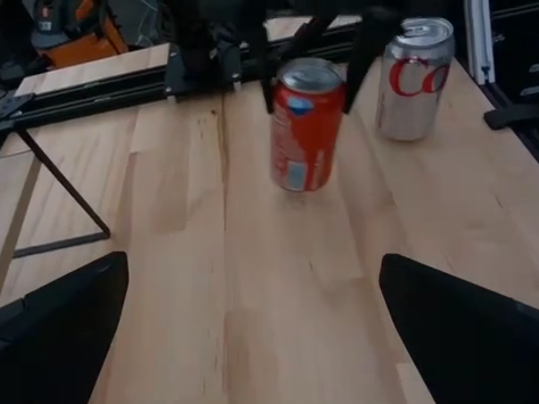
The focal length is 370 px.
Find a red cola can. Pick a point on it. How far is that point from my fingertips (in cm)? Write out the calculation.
Where the fingertips would meet: at (258, 272), depth ≈ 11.0 cm
Red cola can: at (311, 87), depth ≈ 30.4 cm
Ahead = object depth - fingertip depth = 30.4 - 11.0 = 19.4 cm
Right of the fingertips ≈ 6.2 cm
Down from the fingertips ≈ -11.9 cm
Distance = sqrt(ahead^2 + right^2 + down^2) = sqrt(19.4^2 + 6.2^2 + (-11.9)^2) = 23.6 cm
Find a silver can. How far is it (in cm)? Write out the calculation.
Pixel: (420, 51)
Edges: (382, 69), (443, 86)
Apparent span = sqrt((443 - 382)^2 + (86 - 69)^2) = 63 px
True span ≈ 6.3 cm
Distance from the camera = focal length * true span / apparent span = 370 * 6.3 / 63 = 37.0 cm
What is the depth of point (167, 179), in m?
0.49
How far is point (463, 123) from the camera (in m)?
0.43
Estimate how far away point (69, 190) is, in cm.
37.5
